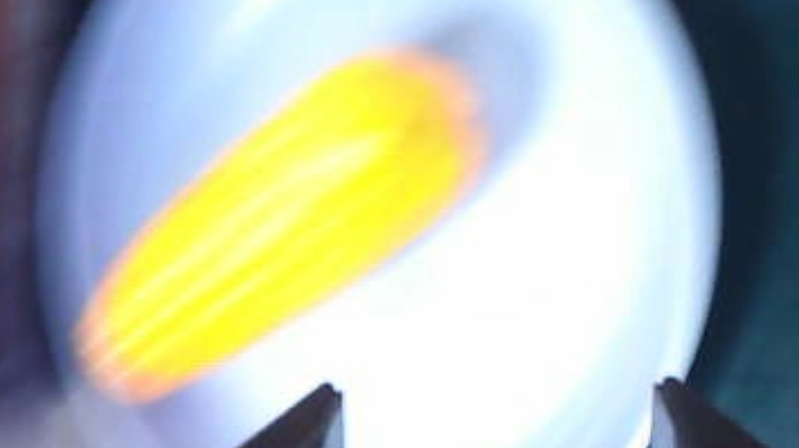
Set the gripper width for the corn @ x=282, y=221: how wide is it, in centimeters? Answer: 4.4 cm
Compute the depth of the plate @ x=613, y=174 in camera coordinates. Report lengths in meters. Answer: 0.244 m
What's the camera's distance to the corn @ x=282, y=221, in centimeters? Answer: 24.2 cm
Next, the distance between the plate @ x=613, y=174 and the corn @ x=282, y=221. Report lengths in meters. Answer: 0.080 m
